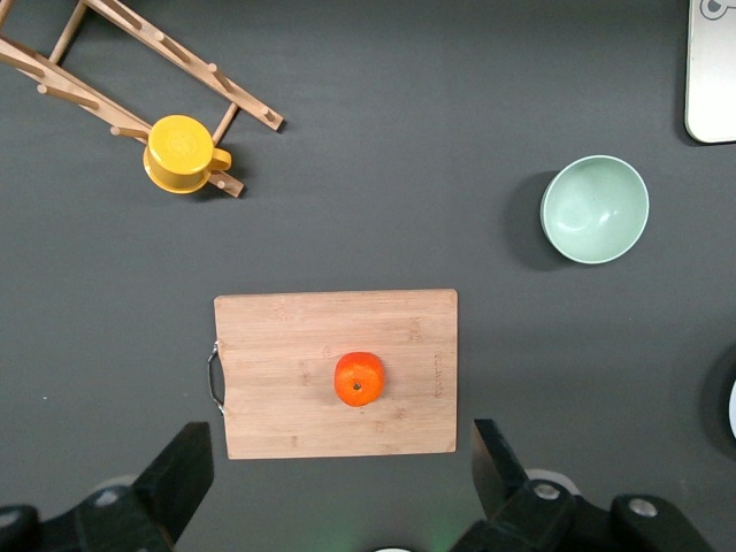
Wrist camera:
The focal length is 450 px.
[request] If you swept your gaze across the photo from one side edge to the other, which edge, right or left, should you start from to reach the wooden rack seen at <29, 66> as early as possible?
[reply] left
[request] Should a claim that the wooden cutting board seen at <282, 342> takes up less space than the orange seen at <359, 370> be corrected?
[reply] yes
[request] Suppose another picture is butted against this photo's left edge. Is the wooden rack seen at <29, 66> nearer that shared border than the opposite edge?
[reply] yes
